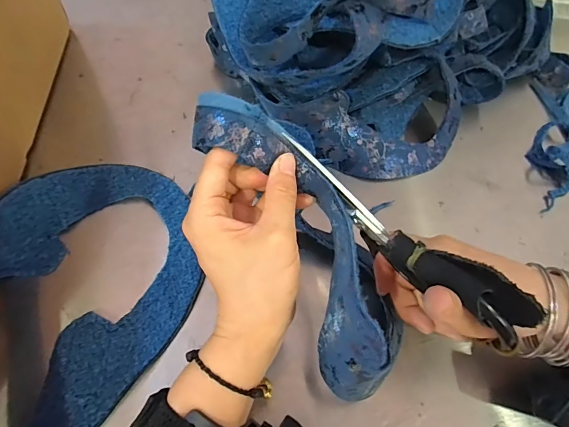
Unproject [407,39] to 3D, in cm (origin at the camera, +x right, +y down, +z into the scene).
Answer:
(11.3, -16.0, 35.8)

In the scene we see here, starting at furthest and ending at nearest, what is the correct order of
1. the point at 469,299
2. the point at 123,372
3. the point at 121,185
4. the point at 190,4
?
the point at 190,4 > the point at 121,185 > the point at 123,372 > the point at 469,299

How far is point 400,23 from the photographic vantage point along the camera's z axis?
1.169ft

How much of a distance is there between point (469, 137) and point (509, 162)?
0.06 metres

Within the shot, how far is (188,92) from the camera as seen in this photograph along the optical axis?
46.7cm

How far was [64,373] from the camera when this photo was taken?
29.0 centimetres

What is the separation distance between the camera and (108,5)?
1.777ft

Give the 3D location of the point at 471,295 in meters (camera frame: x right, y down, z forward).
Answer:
(0.104, 0.046, 0.217)

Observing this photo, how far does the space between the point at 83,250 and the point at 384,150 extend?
11.95 inches

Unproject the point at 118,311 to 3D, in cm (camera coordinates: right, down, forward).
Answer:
(-13.6, 8.0, 31.9)

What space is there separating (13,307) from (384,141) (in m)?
0.39

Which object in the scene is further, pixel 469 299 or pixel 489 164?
pixel 489 164

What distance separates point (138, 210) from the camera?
37.6 cm

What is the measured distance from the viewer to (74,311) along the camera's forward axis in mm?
320

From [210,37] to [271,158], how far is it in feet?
0.98

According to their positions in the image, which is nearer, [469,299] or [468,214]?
[469,299]

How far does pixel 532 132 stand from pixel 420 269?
35.6 centimetres

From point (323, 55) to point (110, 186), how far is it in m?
0.27

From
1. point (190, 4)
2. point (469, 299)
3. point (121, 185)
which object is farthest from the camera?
point (190, 4)

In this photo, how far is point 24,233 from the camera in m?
0.34

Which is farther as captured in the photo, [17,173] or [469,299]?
[17,173]

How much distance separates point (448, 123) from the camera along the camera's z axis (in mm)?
414

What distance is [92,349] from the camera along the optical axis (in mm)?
300
